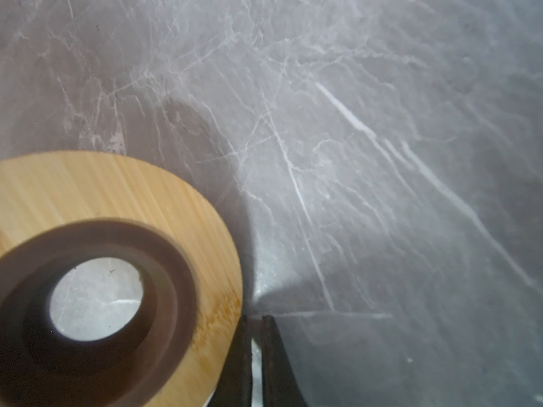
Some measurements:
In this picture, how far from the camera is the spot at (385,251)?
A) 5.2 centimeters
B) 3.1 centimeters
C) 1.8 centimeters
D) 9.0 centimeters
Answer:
D
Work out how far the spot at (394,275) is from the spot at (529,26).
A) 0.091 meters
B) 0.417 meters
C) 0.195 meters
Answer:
A
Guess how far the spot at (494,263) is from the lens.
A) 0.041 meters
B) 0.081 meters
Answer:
B
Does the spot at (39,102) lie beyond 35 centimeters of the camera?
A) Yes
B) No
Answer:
B
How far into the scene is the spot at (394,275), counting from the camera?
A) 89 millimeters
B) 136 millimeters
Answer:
A
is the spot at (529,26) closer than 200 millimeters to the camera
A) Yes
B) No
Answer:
A
